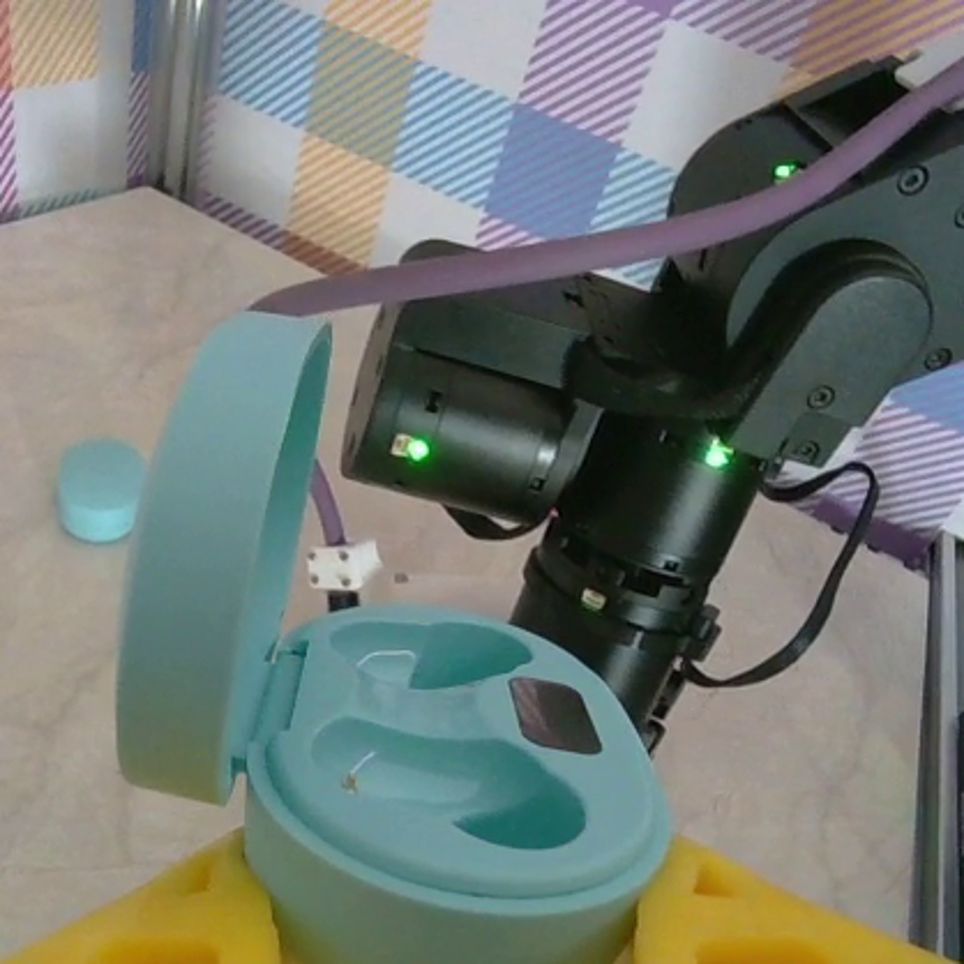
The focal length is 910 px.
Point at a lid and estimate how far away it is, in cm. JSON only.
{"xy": [217, 531], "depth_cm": 6.5}
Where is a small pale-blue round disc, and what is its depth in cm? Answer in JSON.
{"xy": [100, 485], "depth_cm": 44.4}
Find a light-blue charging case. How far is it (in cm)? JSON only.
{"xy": [457, 739], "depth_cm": 8.6}
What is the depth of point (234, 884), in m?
0.076
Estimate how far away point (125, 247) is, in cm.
68.6
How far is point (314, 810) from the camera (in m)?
0.072
